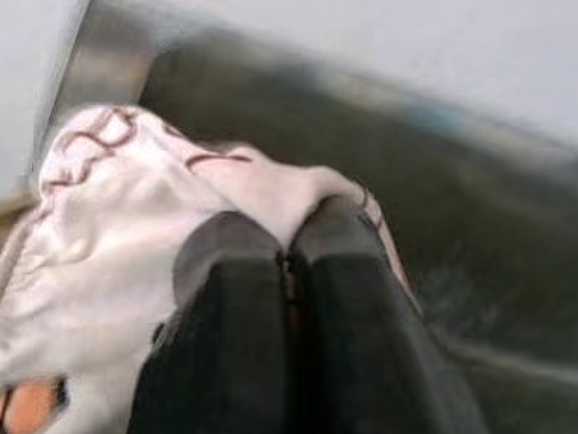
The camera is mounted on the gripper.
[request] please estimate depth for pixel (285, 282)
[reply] It's 7.2 cm away.
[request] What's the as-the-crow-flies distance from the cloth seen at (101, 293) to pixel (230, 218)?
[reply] I'd say 3.3 cm.
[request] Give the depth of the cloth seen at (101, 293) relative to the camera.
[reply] Approximately 10.6 cm.
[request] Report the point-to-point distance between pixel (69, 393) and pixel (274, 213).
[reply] ~4.8 cm
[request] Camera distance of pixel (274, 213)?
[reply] Approximately 8.8 cm.
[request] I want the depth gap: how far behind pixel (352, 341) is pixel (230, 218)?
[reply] Roughly 2.5 cm.
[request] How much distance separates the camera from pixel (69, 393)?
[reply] Close to 10.2 cm.
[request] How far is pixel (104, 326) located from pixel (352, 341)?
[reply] My estimate is 5.6 cm.
